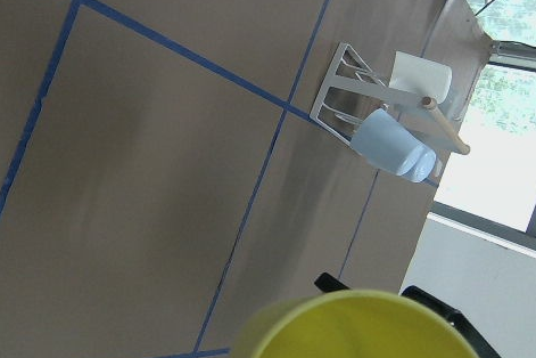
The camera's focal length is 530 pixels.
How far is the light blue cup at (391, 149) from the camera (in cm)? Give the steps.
Physical size ≈ 9.7 cm
Endpoints: (362, 124), (412, 167)
Size in the image = sqrt((412 - 362)^2 + (167 - 124)^2) = 66 px
Distance = focal length * physical size / size in the image = 530 * 9.7 / 66 = 77.9 cm
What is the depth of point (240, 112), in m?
0.716
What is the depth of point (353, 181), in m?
1.021
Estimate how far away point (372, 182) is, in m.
1.088
